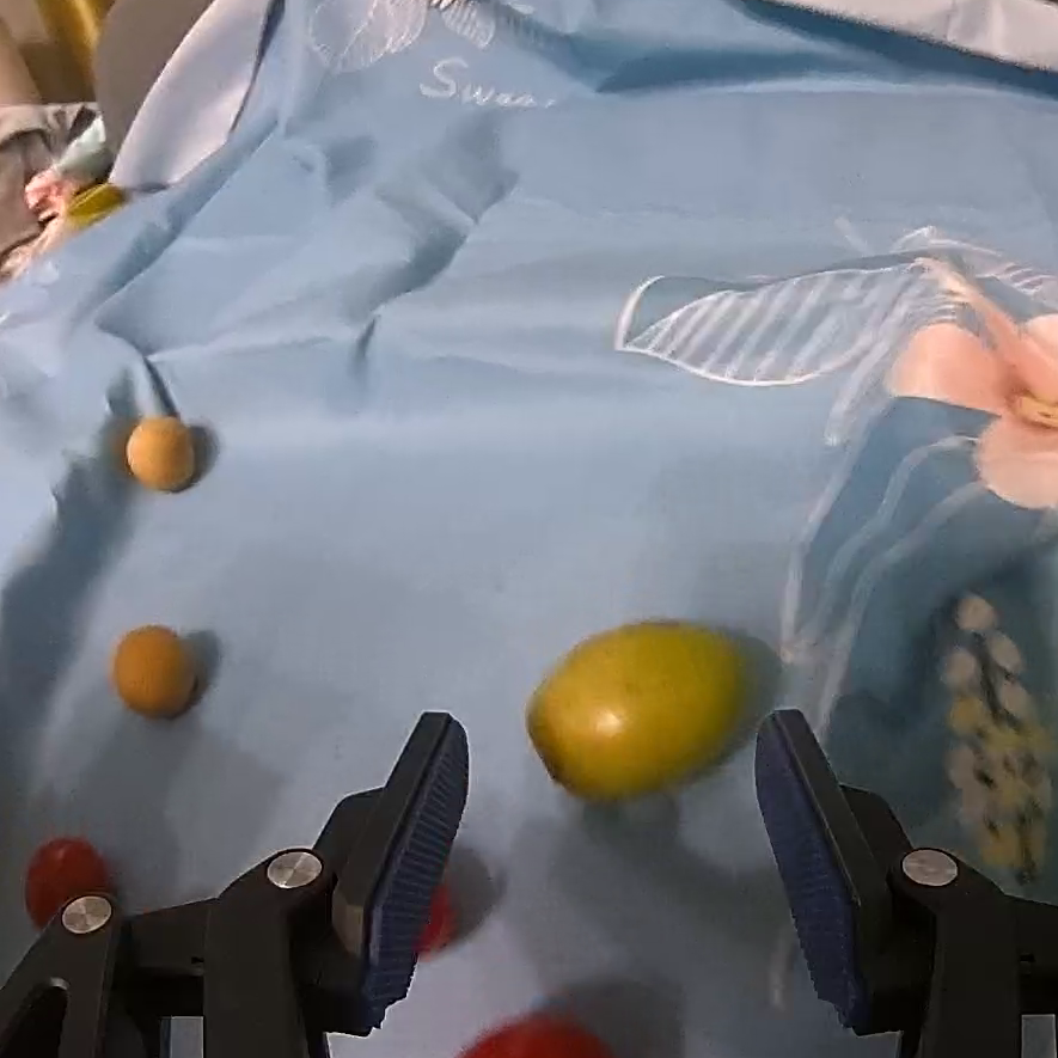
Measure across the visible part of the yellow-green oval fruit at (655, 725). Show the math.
True span ~ 3.4 cm
Opposite edges: (628, 625), (673, 790)
Span in pixels = sqrt((673 - 628)**2 + (790 - 625)**2) = 171 px
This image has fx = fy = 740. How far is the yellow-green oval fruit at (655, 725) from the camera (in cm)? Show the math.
Depth = focal length * true span / span in pixels = 740 * 3.4 / 171 = 14.7 cm
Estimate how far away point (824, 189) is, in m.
0.280
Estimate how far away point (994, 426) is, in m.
0.162
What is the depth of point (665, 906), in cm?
13.7
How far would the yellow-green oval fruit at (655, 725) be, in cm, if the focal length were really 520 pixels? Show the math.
Depth = focal length * true span / span in pixels = 520 * 3.4 / 171 = 10.3 cm
